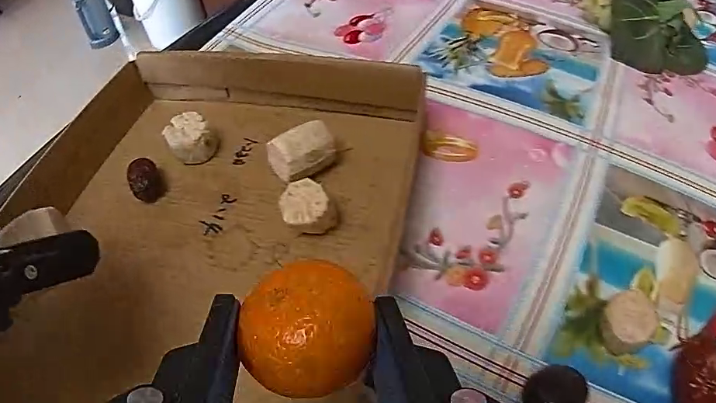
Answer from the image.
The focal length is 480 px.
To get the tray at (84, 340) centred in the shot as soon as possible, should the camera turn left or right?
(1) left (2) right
(1)
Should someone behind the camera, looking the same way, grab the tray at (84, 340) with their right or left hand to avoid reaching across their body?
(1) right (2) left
(2)
